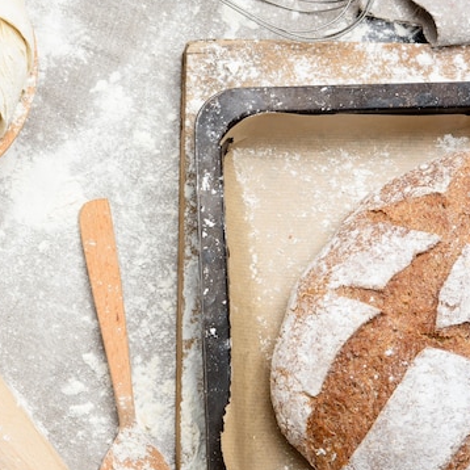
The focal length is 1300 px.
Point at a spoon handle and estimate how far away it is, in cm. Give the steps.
Position in the image: (109, 302)
Edges: (93, 200), (128, 426)
Size in the image = sqrt((128 - 93)^2 + (426 - 200)^2) = 229 px
True size: about 12.9 cm
Depth = focal length * true size / size in the image = 1300 * 12.9 / 229 = 73.2 cm
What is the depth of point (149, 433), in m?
0.733
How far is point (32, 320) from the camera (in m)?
0.738
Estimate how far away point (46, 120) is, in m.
0.747
